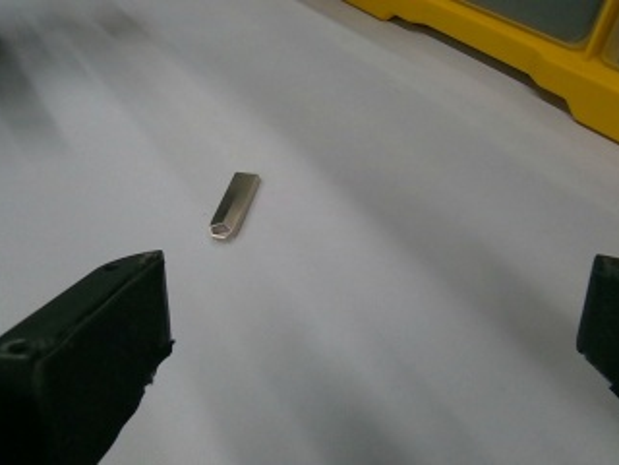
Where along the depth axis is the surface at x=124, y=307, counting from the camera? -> 0.072 meters.
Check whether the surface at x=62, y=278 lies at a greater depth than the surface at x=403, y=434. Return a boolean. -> True
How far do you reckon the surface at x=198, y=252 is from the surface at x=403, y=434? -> 0.109 meters.
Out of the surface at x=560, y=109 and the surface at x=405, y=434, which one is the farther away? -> The surface at x=560, y=109.
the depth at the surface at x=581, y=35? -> 0.194 meters.
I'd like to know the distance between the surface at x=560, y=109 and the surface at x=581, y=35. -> 0.035 meters.
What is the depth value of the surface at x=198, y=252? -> 0.185 meters.
